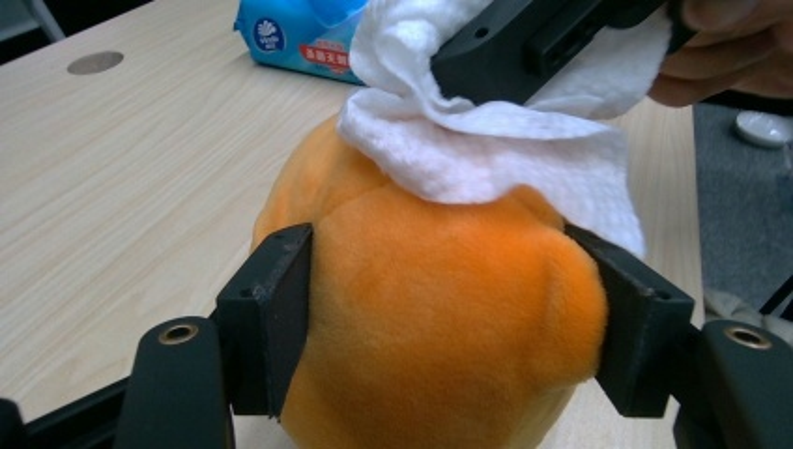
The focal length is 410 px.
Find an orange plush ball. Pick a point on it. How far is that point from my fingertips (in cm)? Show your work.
Where the fingertips would meet: pixel (431, 251), depth ≈ 11.4 cm
Orange plush ball: pixel (459, 304), depth ≈ 7.3 cm
Forward = object depth - fingertip depth = 7.3 - 11.4 = -4.1 cm
Right of the fingertips ≈ 0.2 cm
Down from the fingertips ≈ 0.7 cm
Distance = √(forward² + right² + down²) = √((-4.1)² + 0.2² + 0.7²) = 4.2 cm
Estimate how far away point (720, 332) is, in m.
0.064
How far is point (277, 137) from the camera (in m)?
0.296
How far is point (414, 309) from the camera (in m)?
0.075
